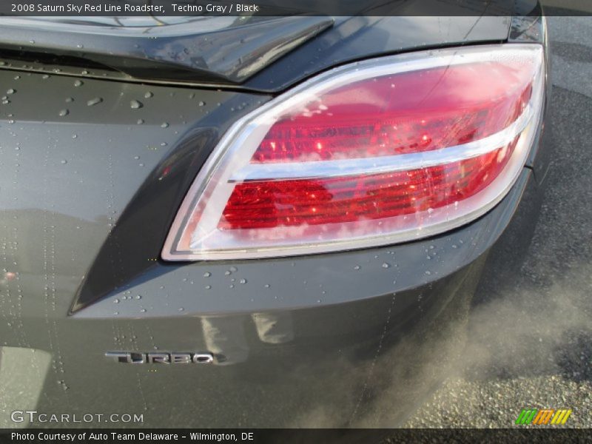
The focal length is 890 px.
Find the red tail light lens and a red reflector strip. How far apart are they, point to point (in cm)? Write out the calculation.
Red tail light lens: at (367, 157), depth: about 87.5 cm
Red reflector strip: at (360, 195), depth: about 88.6 cm
Gap across the image: about 3.8 cm
Depth gap = 88.6 - 87.5 = 1.1 cm
Straight-line distance = sqrt(gap across the image^2 + depth gap^2) = sqrt(3.8^2 + 1.1^2) = 4.0 cm
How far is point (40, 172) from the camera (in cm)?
84.8
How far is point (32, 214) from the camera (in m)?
0.848
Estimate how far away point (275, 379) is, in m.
0.903
